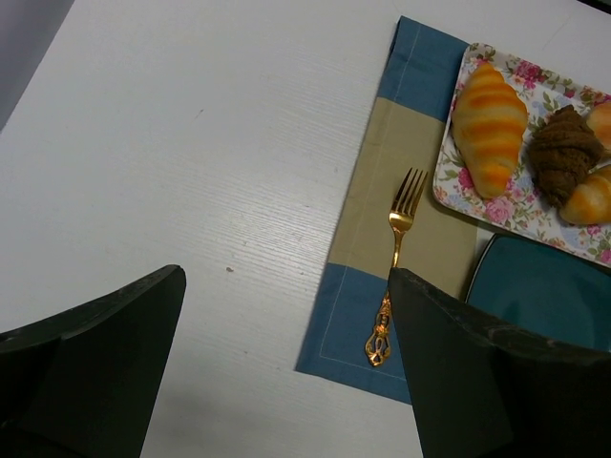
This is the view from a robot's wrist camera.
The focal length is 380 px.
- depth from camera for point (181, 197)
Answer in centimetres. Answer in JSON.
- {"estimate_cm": 37.1}
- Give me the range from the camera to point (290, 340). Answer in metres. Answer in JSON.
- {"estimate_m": 0.361}
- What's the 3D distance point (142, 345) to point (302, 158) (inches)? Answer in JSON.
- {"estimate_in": 12.2}
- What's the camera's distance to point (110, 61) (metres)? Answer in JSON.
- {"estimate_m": 0.387}
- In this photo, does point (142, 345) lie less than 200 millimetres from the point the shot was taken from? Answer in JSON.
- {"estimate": true}
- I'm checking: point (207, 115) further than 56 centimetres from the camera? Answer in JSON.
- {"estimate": false}
